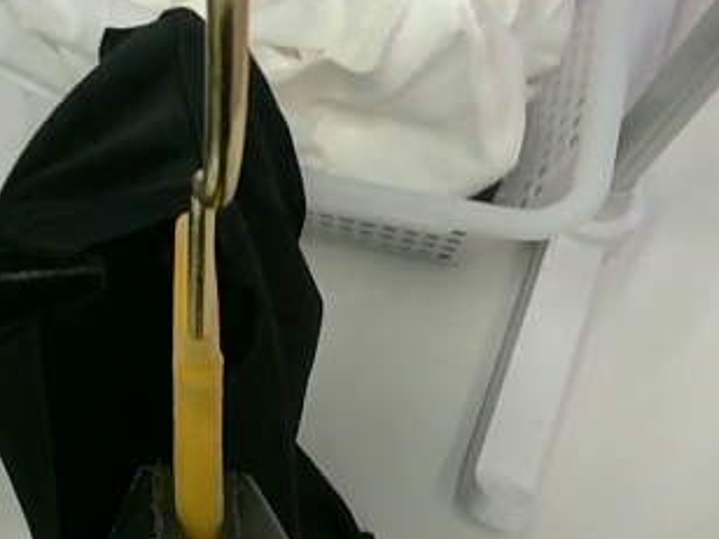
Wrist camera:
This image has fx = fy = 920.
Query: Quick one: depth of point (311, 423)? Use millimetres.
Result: 455 millimetres
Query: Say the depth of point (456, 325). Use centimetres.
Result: 49.0 centimetres
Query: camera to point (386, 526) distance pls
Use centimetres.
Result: 43.6 centimetres
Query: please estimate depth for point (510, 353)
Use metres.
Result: 0.466 metres
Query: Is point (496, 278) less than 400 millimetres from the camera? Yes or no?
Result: no
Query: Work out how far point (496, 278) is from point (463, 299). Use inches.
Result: 0.9 inches
